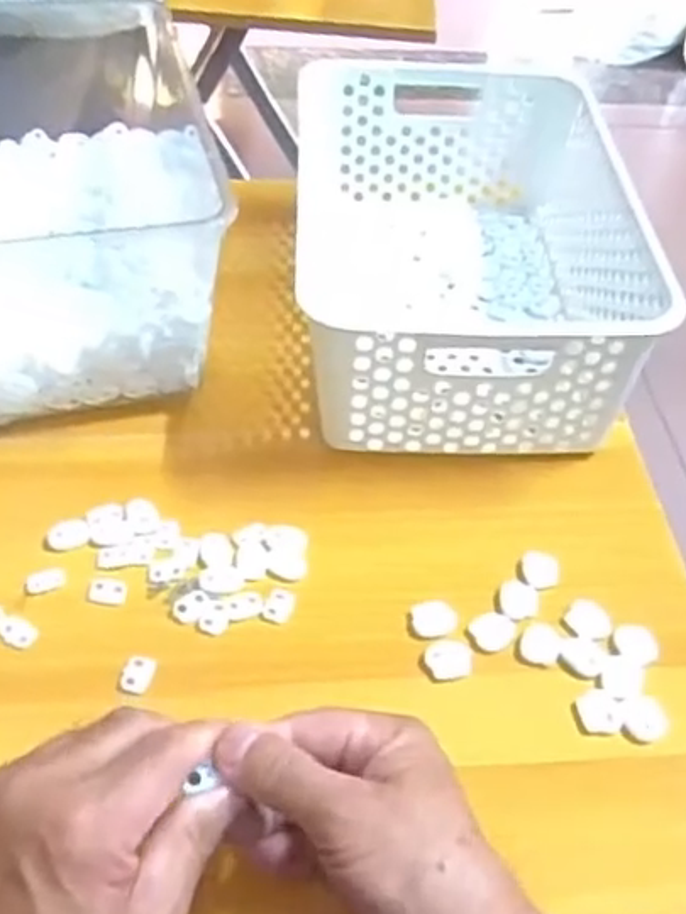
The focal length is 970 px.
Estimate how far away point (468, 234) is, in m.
0.590
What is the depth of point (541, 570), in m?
0.526
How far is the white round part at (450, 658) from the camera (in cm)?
48.9
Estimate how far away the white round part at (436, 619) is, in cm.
50.4
